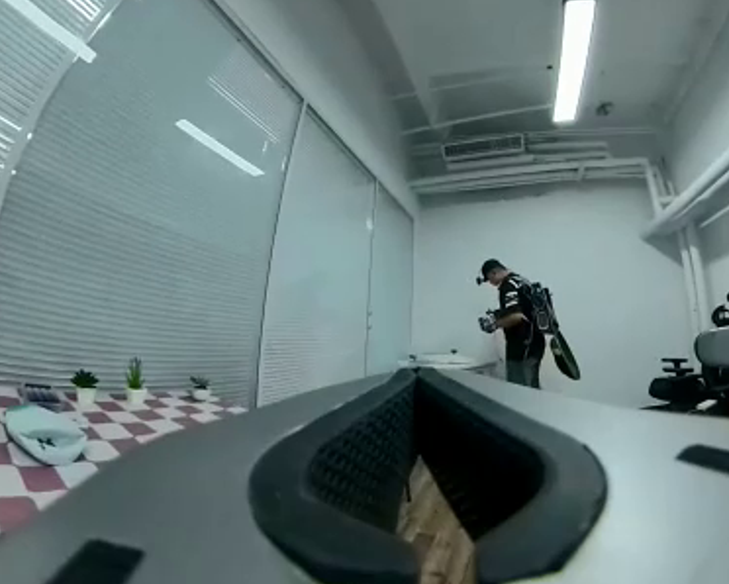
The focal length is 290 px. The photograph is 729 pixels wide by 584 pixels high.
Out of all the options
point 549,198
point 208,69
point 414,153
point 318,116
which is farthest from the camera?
point 414,153

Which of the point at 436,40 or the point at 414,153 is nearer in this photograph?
the point at 436,40

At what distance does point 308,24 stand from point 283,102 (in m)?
0.677

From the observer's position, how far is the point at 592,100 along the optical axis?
6.495 ft

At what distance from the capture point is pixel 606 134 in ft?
7.436

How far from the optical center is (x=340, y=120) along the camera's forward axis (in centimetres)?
184.9

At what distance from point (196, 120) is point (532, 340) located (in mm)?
2439

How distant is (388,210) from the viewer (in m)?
2.708

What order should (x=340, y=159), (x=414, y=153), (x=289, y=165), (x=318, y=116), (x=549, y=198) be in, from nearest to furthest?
(x=289, y=165) < (x=318, y=116) < (x=340, y=159) < (x=549, y=198) < (x=414, y=153)

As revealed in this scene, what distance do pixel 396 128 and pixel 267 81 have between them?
1.899m

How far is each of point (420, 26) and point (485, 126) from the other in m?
1.467

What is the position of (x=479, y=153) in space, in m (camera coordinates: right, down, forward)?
(1.171, -1.397, 2.656)

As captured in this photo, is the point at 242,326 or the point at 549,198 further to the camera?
the point at 549,198

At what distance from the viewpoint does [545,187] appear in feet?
9.496

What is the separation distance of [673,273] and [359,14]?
403.4 cm

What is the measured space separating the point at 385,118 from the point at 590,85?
207.8 centimetres

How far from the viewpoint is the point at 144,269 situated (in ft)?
3.012

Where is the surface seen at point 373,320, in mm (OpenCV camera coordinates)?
(69, 228, 2420)

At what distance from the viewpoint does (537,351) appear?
6.736 ft

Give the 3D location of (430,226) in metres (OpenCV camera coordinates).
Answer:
(0.777, -0.769, 3.403)

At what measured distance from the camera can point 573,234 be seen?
2.709 meters

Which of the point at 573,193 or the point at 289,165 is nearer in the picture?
the point at 289,165

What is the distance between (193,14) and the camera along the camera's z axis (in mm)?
829
